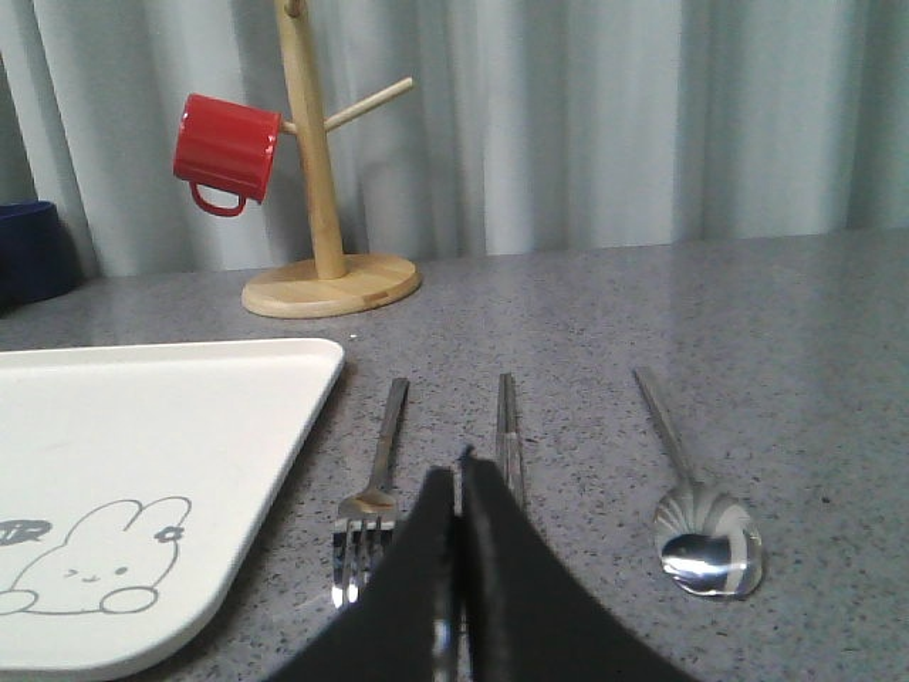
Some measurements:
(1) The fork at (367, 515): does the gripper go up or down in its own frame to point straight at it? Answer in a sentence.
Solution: Shift down.
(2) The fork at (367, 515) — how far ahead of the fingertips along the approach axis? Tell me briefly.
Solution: 12.5 cm ahead.
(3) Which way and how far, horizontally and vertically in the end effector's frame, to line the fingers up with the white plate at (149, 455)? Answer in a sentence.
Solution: Shift 15.6 cm left and 11.5 cm down.
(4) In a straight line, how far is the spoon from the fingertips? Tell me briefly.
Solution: Roughly 16.9 cm.
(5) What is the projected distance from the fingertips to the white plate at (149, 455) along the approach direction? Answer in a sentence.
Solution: It's 21.0 cm.
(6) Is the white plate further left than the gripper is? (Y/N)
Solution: Y.
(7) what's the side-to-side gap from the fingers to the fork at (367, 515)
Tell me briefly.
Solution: Just about 3.5 cm left.
